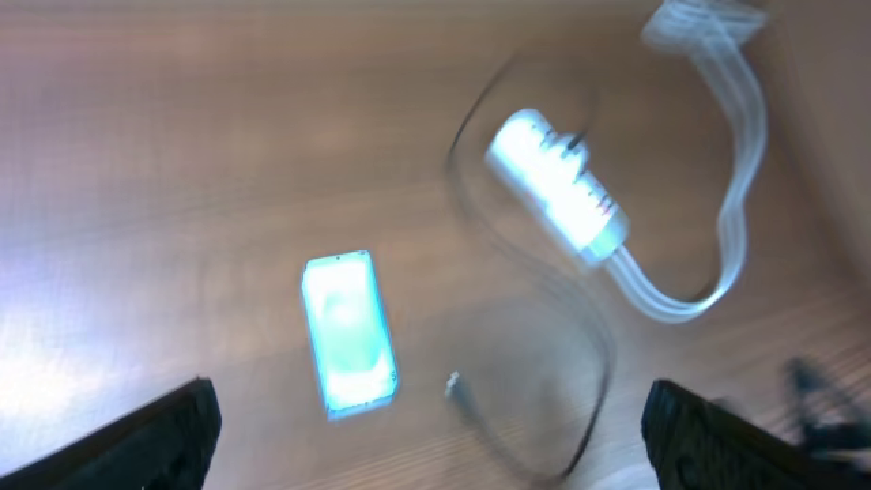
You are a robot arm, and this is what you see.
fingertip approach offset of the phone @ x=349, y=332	11.4 in
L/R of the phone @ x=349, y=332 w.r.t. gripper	left
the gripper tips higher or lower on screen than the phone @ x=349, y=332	lower
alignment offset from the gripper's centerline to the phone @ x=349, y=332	left: 3.5 in; down: 7.9 in
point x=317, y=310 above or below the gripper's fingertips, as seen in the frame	above
